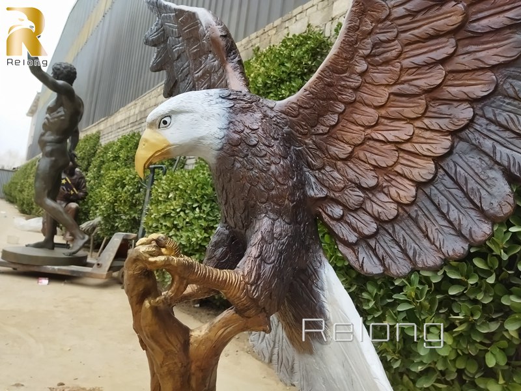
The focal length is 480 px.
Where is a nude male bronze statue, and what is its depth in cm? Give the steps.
Location: (58, 150)
Edges: (58, 64), (66, 253)
Size in pixels = sqrt((66 - 58)^2 + (253 - 64)^2) = 189 px
Actual size: about 175.0 cm
Depth = focal length * actual size / size in pixels = 480 * 175.0 / 189 = 444.4 cm
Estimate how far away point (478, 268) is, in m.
1.805
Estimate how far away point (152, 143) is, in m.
1.527
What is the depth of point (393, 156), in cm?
147.6
